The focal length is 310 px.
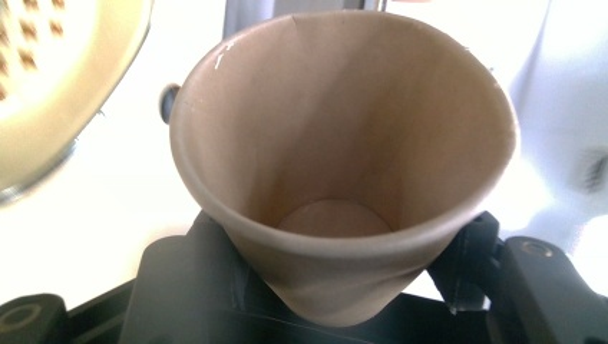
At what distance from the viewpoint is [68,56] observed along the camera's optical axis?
0.14 metres

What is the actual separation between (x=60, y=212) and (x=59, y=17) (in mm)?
185

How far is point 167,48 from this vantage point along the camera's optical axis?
1.096 ft

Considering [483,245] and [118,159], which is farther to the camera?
[118,159]

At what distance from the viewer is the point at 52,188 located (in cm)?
24.5

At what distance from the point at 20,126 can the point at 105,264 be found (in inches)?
9.10

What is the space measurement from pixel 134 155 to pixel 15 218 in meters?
0.11

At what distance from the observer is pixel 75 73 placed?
13.7 centimetres

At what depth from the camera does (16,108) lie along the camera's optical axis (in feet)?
0.40

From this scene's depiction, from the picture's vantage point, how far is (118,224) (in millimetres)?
315

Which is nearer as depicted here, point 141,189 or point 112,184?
point 112,184

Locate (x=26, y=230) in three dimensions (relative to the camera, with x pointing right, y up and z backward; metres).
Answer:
(-0.208, -0.043, -0.233)

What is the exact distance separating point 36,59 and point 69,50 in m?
0.01

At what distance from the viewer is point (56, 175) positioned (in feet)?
0.81

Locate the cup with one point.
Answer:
(337, 156)

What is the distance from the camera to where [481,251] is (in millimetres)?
73

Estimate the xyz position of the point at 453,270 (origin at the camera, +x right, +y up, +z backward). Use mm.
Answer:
(37, -24, -76)

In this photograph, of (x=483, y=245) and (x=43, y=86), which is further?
(x=43, y=86)
